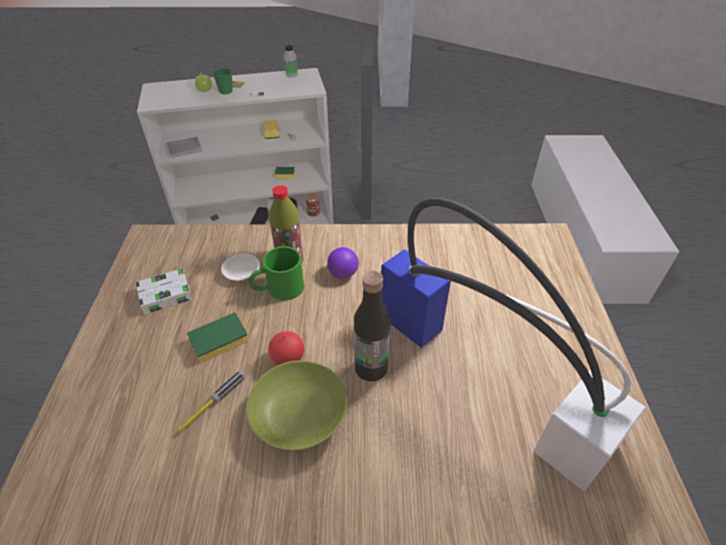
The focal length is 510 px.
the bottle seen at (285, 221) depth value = 100 cm
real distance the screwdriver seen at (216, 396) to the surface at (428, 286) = 40 cm
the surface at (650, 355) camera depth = 193 cm
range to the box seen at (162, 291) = 101 cm
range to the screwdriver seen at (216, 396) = 86 cm
